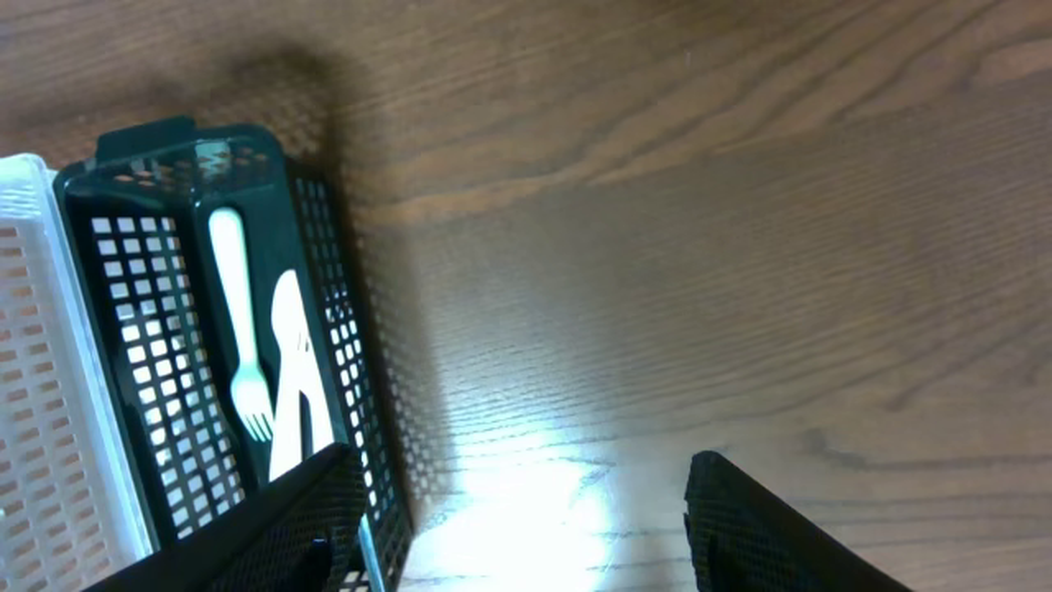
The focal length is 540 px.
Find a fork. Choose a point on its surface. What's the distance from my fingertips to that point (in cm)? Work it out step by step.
Where the fingertips would meet: at (520, 489), depth ≈ 9.5 cm
Fork: at (250, 393), depth ≈ 35.1 cm
Ahead = object depth - fingertip depth = 35.1 - 9.5 = 25.6 cm
Right of the fingertips ≈ -17.9 cm
Down from the fingertips ≈ 3.1 cm
Straight-line distance = √(ahead² + right² + down²) = √(25.6² + (-17.9)² + 3.1²) = 31.4 cm
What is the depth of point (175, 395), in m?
0.319
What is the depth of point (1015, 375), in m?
0.316
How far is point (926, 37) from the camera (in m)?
0.299
